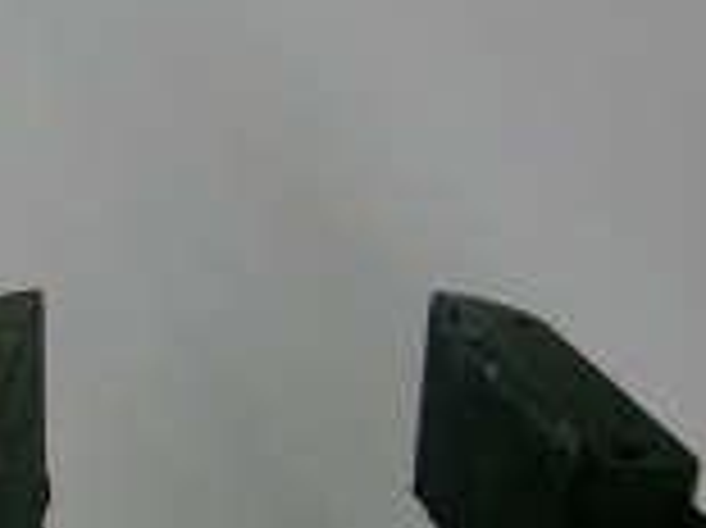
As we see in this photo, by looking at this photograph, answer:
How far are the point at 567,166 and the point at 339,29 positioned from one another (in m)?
0.075

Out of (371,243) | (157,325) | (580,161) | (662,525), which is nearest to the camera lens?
(662,525)

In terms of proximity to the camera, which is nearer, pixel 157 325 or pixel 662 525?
pixel 662 525

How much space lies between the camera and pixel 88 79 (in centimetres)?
26.8

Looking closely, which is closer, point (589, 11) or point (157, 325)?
point (157, 325)

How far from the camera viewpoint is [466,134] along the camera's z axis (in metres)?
0.292

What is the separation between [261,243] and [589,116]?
10.5 cm

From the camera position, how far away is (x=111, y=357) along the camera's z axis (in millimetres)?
242

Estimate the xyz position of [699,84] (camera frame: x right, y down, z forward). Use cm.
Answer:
(9.8, -5.2, 31.8)

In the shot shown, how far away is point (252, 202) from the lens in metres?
0.267

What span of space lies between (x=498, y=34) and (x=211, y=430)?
0.147 m

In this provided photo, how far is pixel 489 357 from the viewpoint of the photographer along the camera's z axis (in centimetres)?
9.3

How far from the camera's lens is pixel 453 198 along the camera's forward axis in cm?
28.3

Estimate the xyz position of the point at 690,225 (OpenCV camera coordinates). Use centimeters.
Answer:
(9.1, -1.0, 29.9)

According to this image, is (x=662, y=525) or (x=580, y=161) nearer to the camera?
(x=662, y=525)

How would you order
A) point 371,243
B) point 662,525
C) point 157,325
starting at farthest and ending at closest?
point 371,243, point 157,325, point 662,525

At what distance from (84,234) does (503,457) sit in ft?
0.608

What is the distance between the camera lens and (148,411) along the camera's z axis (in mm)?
240

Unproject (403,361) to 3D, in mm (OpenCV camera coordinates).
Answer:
(12, 25, 262)

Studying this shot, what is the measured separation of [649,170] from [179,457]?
157mm

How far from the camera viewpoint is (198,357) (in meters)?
0.248

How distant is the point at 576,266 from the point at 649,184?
3.5 centimetres

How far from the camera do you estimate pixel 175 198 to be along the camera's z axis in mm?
262
